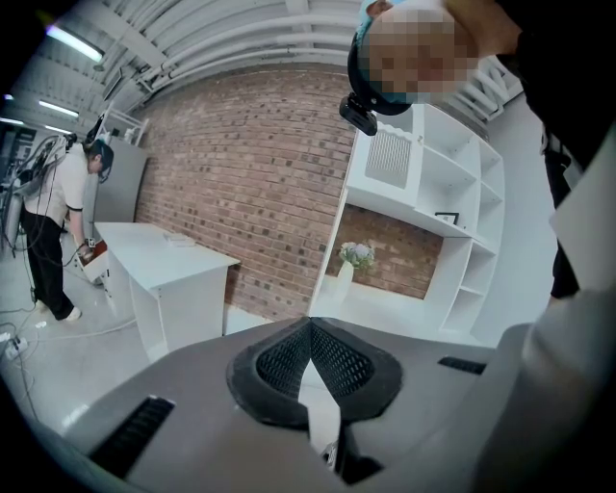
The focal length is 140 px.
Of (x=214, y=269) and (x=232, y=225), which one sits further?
(x=232, y=225)

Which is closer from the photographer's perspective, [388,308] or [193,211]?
[388,308]

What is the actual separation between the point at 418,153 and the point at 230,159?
3.671 ft

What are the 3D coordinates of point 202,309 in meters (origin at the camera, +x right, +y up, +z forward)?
(-0.564, -0.345, 0.636)

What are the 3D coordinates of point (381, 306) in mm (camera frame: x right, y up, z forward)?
(413, -351, 737)

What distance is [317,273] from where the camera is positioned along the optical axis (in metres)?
0.881

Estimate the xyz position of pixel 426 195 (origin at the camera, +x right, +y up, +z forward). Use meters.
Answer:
(0.706, 0.293, 0.704)

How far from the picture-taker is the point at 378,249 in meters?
0.829

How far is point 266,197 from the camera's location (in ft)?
2.855

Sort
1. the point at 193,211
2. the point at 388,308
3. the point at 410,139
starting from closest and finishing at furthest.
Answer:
the point at 410,139
the point at 388,308
the point at 193,211

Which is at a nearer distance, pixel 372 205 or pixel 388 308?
pixel 372 205

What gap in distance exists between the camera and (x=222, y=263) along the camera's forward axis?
771 millimetres

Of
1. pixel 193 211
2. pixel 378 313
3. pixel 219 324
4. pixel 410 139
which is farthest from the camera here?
pixel 193 211

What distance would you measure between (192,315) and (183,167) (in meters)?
1.174

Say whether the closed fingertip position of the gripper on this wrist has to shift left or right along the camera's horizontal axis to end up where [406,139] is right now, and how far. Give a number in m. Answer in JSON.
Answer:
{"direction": "right", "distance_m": 0.414}

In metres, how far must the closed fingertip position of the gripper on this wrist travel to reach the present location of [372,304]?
0.763

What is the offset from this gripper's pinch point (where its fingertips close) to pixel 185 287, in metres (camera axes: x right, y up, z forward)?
(-0.536, -0.129, 0.390)

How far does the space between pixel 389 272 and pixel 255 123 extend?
1.375 m

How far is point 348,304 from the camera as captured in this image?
66.9 cm

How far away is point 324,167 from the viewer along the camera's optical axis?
0.821 m

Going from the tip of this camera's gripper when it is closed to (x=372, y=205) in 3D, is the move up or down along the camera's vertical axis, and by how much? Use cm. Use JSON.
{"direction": "up", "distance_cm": 24.8}

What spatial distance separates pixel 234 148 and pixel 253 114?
31.5cm

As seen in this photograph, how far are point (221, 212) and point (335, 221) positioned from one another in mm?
799

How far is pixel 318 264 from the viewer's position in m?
0.874

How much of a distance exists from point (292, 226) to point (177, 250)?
724 mm

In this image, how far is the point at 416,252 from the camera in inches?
31.60

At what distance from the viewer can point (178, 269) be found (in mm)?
517
